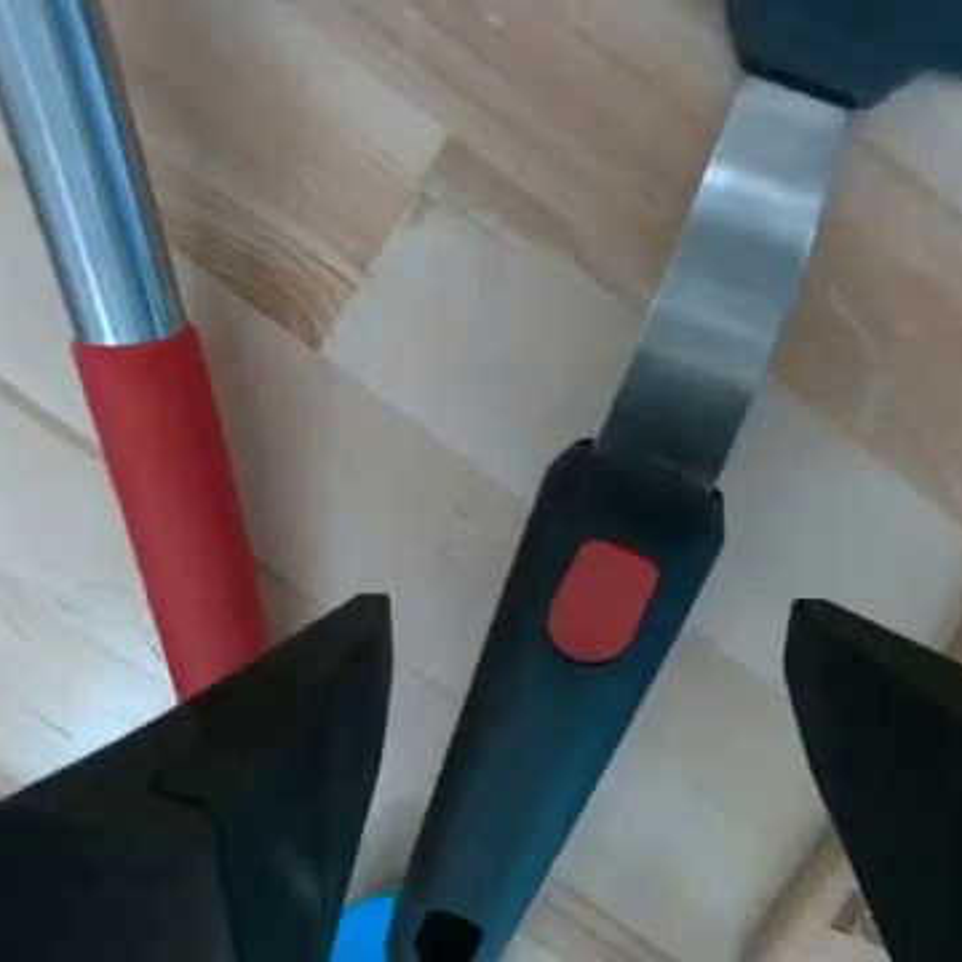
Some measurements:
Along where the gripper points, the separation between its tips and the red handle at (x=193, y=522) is 4.0 cm.
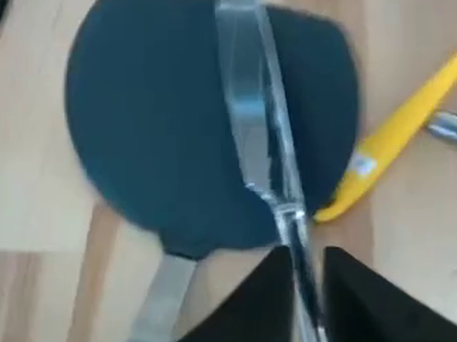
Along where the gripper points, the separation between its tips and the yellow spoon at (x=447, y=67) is 13.4 cm.
